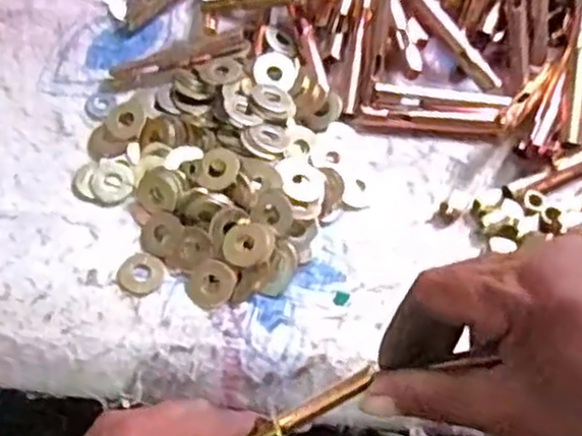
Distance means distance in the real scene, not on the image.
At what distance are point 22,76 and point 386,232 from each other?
0.791 ft

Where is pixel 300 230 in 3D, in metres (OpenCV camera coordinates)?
(0.004, 0.007, 0.397)

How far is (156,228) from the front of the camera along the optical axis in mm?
402

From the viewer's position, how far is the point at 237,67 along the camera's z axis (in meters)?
0.445

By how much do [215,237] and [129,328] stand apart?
0.067 metres

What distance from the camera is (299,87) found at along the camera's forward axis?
0.443m

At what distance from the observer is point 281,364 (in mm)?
378

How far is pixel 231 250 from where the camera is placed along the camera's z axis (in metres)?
0.390

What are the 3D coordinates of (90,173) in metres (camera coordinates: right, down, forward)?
(-0.118, -0.026, 0.420)

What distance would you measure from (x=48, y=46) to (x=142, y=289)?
17.8 cm

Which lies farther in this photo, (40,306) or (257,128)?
(257,128)

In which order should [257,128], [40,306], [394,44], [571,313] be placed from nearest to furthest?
[571,313] < [40,306] < [257,128] < [394,44]

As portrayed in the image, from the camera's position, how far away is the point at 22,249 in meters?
0.393

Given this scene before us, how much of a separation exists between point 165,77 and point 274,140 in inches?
3.37

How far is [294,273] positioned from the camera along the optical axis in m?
0.399

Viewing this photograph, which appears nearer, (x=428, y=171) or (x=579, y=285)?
(x=579, y=285)

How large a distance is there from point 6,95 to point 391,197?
0.241 metres

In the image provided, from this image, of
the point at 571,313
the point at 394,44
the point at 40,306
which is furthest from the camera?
the point at 394,44

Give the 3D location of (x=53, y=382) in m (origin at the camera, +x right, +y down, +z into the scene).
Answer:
(-0.126, 0.087, 0.372)

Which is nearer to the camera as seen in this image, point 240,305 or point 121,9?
point 240,305

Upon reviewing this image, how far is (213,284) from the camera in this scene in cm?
38.9

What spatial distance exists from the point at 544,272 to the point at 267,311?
0.167 metres

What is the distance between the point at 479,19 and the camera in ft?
1.542
